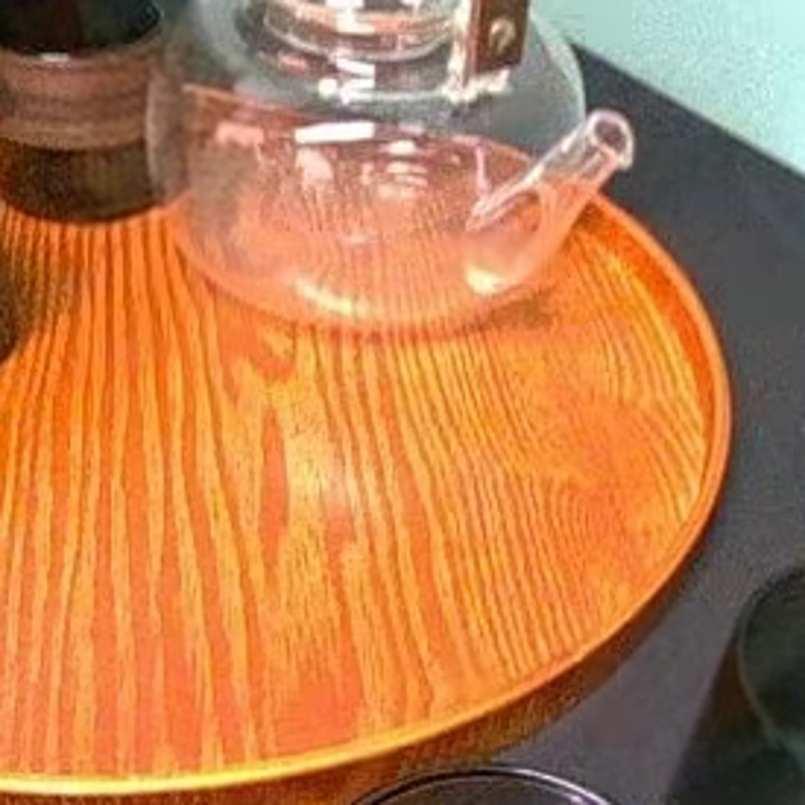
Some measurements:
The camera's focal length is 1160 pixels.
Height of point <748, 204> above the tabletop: 0 millimeters
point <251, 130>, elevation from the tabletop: 62 millimeters
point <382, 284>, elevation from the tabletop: 28 millimeters
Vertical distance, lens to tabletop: 216 millimeters
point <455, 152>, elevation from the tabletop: 65 millimeters
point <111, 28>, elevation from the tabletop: 49 millimeters
